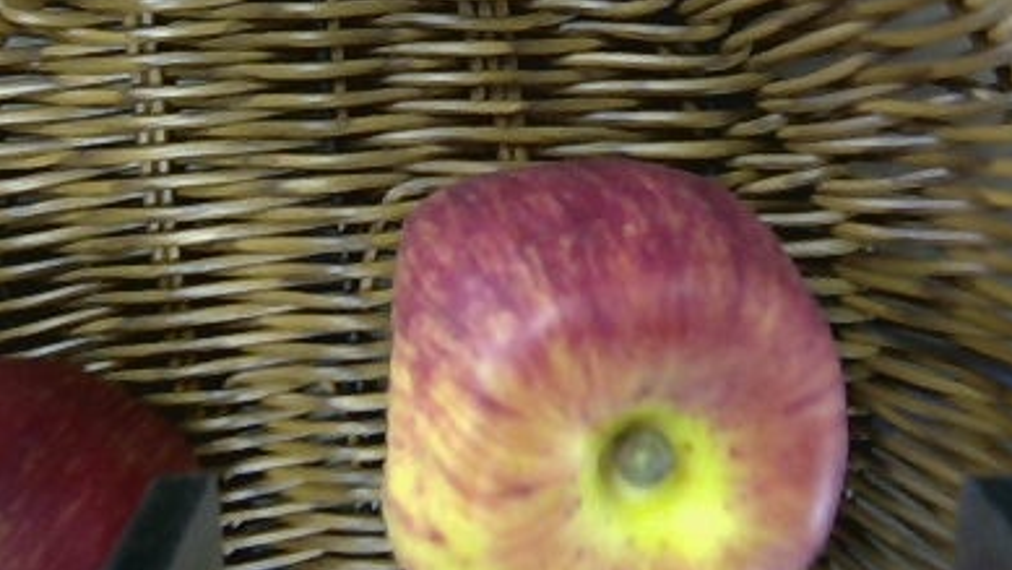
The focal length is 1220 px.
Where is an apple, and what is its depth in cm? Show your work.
Position in the image: (620, 407)
Endpoints: (388, 409), (844, 409)
Apparent span = 844 - 388 = 456 px
True span ≈ 6.8 cm
Distance = focal length × true span / apparent span = 1220 × 6.8 / 456 = 18.2 cm
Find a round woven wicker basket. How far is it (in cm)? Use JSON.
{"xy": [87, 50], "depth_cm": 22.5}
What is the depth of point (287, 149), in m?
0.229
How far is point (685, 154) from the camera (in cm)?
22.4
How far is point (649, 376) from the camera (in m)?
0.171
